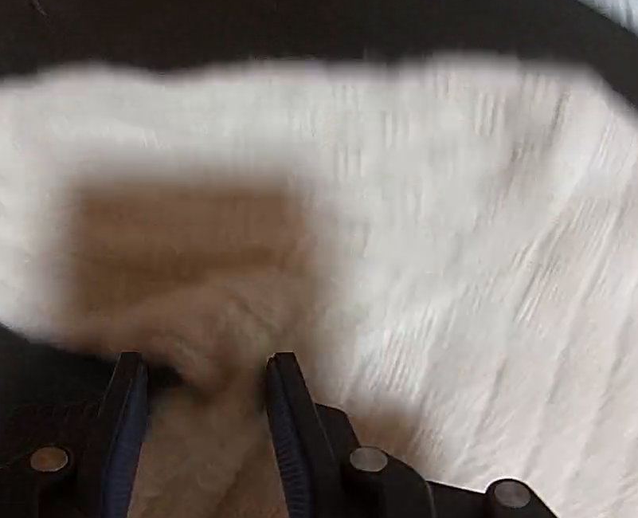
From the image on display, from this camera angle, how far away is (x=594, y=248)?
0.553 ft

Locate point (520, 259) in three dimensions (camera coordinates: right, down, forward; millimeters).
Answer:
(72, 1, 164)

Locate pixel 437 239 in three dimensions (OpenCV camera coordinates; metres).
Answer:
(0.041, -0.006, 0.165)

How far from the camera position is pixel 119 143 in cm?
16.3

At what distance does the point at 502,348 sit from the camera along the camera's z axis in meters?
0.150

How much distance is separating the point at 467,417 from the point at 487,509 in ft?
0.222

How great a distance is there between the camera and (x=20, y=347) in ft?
0.509

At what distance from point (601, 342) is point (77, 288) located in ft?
0.601

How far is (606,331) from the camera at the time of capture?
158 millimetres

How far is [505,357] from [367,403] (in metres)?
0.048

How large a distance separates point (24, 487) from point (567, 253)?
0.178 m

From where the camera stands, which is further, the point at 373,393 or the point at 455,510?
the point at 373,393

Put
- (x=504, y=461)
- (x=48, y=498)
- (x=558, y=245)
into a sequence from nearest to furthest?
(x=48, y=498)
(x=504, y=461)
(x=558, y=245)

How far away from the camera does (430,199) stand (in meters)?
0.171

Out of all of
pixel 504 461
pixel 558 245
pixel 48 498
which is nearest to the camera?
pixel 48 498

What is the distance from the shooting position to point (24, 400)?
0.477 feet

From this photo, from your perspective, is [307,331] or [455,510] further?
[307,331]

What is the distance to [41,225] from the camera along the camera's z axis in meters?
0.147

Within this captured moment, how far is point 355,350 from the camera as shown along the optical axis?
0.478 feet

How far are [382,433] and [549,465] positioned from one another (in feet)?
0.192

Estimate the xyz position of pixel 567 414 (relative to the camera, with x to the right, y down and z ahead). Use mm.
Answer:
(85, 51, 143)

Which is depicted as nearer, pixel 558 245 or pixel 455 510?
pixel 455 510

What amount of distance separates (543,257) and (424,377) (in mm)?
64
